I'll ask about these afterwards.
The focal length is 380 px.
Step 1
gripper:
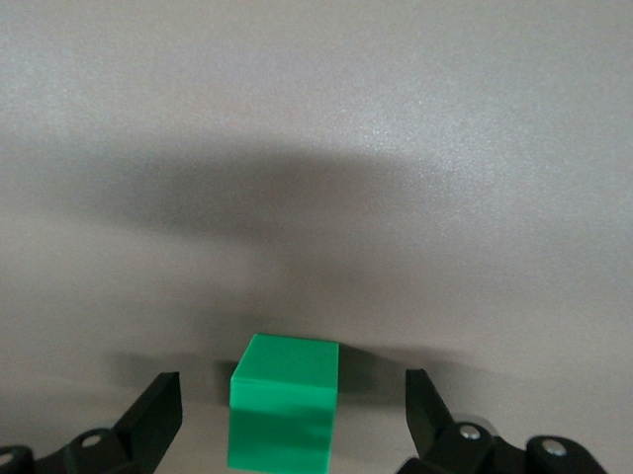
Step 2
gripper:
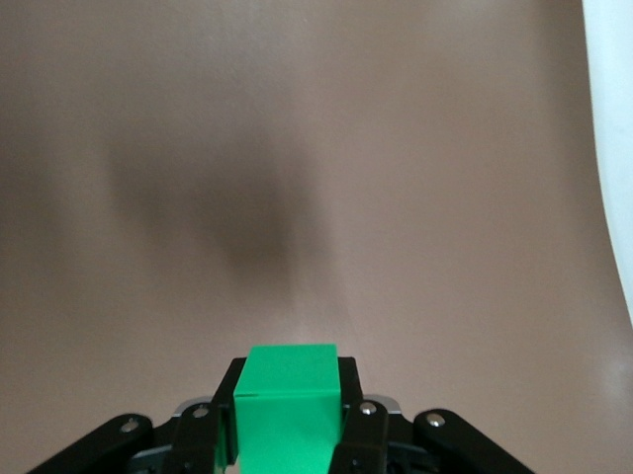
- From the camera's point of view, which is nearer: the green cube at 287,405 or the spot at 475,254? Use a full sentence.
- Depth-wise, of the green cube at 287,405 and the spot at 475,254, the nearer is the green cube at 287,405.
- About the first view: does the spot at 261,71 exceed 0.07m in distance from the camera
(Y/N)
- Y
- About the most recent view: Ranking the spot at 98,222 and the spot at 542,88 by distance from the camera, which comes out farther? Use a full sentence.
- Between the spot at 98,222 and the spot at 542,88, the object deeper in the scene is the spot at 542,88.
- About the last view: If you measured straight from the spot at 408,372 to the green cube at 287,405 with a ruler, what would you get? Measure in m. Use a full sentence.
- The direct distance between the spot at 408,372 and the green cube at 287,405 works out to 0.18m.
